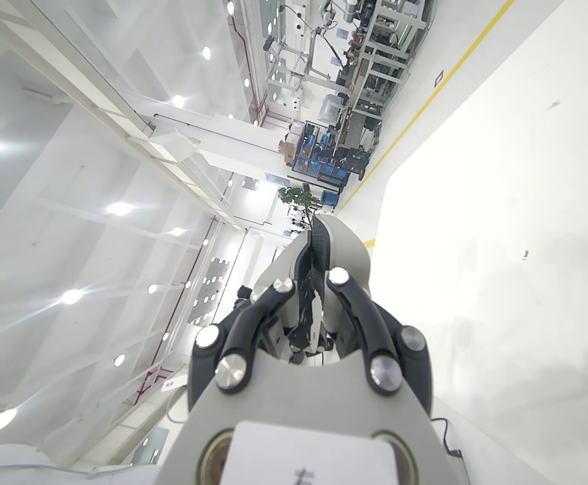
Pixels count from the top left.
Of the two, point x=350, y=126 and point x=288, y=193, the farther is point x=288, y=193.
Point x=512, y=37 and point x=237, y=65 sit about 713 centimetres from each other.
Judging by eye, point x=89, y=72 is 313 centimetres from the camera.
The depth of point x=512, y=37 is 130 centimetres.
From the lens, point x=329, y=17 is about 320 centimetres away.
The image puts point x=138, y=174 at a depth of 488 centimetres.
